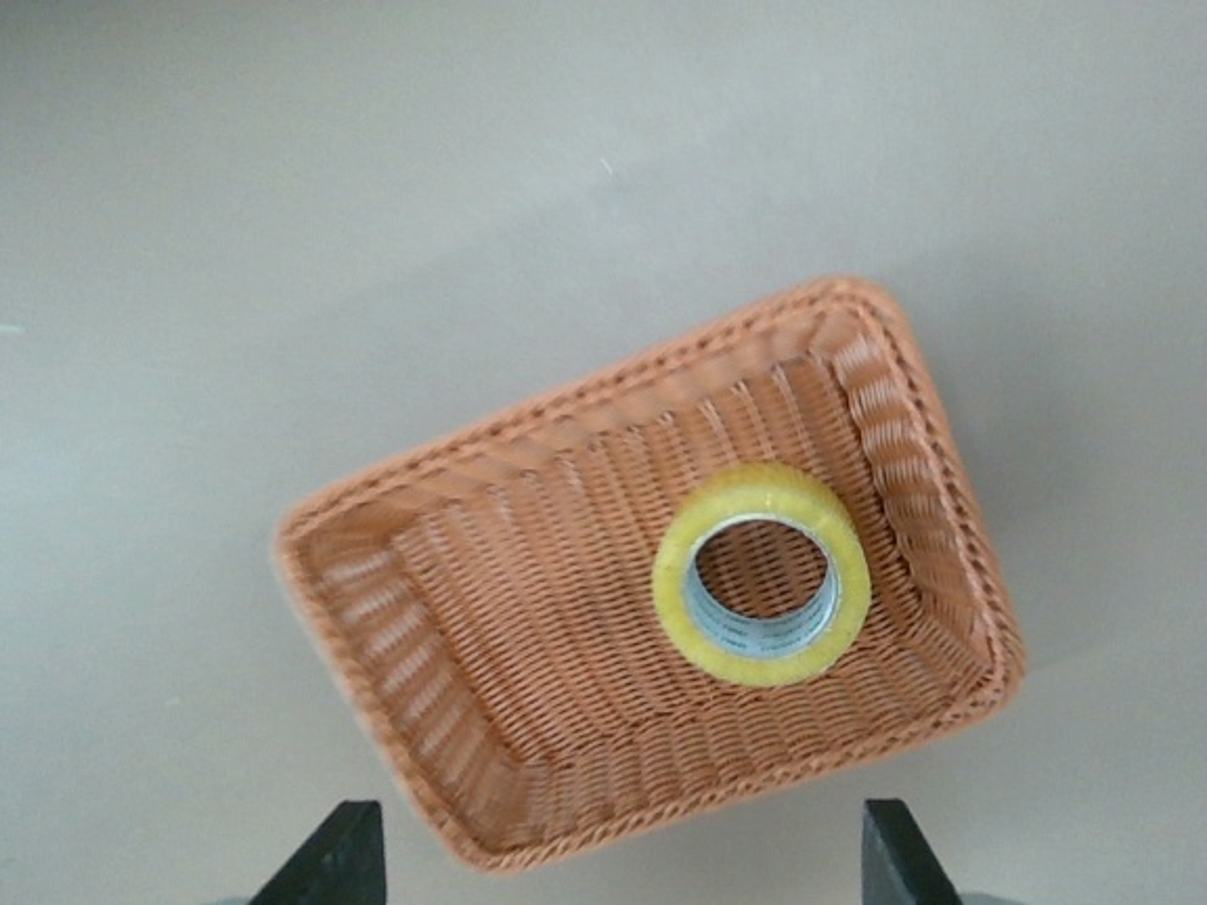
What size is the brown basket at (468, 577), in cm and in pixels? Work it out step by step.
Physical size ~ 33.8 cm
Edge pixels: (369, 723), (963, 471)
Size in pixels = sqrt((963 - 369)**2 + (723 - 471)**2) = 645 px
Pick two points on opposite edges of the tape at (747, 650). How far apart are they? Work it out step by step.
Physical size ~ 10.9 cm
Edge pixels: (656, 611), (861, 542)
Size in pixels = sqrt((861 - 656)**2 + (611 - 542)**2) = 216 px
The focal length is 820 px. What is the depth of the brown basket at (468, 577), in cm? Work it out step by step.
Depth = focal length * physical size / size in pixels = 820 * 33.8 / 645 = 43.0 cm
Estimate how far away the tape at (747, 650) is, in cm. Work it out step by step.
Depth = focal length * physical size / size in pixels = 820 * 10.9 / 216 = 41.4 cm
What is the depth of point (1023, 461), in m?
0.445
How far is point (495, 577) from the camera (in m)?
0.476
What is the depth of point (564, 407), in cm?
39.4
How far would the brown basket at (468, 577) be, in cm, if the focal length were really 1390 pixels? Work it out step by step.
Depth = focal length * physical size / size in pixels = 1390 * 33.8 / 645 = 72.8 cm
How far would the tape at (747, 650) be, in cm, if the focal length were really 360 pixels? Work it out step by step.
Depth = focal length * physical size / size in pixels = 360 * 10.9 / 216 = 18.2 cm
